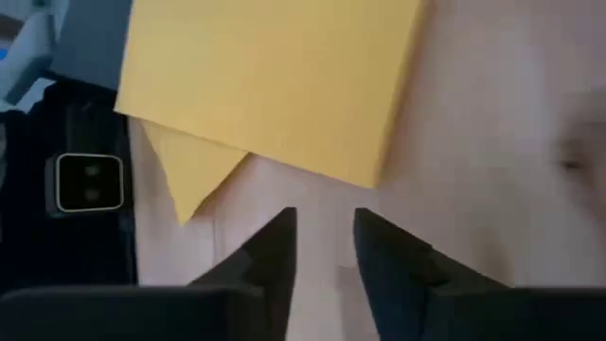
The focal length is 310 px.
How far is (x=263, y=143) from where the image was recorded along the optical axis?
0.501ft

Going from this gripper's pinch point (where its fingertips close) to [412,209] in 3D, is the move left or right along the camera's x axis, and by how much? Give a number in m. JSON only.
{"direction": "right", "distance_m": 0.031}

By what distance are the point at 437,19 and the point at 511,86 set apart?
36 millimetres

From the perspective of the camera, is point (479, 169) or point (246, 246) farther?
point (479, 169)

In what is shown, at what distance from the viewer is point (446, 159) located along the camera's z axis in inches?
4.40

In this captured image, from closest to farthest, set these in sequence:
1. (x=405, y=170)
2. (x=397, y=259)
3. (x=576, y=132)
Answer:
(x=397, y=259) < (x=576, y=132) < (x=405, y=170)

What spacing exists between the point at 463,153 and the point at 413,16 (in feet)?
0.183

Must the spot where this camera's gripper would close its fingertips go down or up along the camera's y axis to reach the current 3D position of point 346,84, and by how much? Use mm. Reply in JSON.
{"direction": "up", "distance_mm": 55}

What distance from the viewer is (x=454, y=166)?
0.361 ft

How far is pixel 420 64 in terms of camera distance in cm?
11.6

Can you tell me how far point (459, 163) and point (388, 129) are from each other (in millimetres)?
29

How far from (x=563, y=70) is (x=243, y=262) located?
0.360ft

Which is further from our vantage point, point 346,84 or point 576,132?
point 346,84

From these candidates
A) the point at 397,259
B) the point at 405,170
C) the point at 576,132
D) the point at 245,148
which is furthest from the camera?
the point at 245,148

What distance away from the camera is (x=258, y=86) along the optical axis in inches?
6.17

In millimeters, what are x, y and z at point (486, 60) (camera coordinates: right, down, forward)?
(64, -39, 106)

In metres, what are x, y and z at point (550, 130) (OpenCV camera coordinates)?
(0.077, -0.013, 0.095)

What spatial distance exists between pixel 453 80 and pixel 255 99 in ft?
0.300

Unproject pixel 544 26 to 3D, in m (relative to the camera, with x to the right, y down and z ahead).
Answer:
(0.077, -0.046, 0.097)

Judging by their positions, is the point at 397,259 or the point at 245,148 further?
the point at 245,148

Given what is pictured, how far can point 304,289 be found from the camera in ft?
0.464

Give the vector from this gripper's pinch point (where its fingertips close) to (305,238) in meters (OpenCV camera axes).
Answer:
(-0.009, 0.012, 0.032)

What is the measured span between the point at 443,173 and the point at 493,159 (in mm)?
16

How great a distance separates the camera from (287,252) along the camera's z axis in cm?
7.2

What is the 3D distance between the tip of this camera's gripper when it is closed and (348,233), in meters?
0.024

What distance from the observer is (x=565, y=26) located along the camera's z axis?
94mm

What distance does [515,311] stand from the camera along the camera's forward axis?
0.124ft
